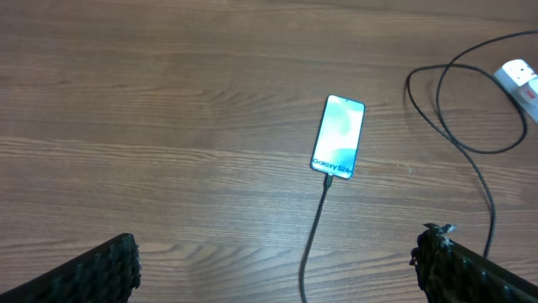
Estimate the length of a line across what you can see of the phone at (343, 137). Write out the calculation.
True span ≈ 7.4 cm
Edges: (319, 131), (358, 141)
Apparent span = √((358 − 319)² + (141 − 131)²) = 40 px
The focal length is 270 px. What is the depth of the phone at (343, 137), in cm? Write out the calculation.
Distance = focal length × true span ÷ apparent span = 270 × 7.4 ÷ 40 = 50.0 cm
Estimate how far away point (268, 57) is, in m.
0.566
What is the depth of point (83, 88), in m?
0.511
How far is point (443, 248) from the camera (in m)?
0.081
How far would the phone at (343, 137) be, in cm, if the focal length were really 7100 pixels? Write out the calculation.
Distance = focal length × true span ÷ apparent span = 7100 × 7.4 ÷ 40 = 1313.5 cm
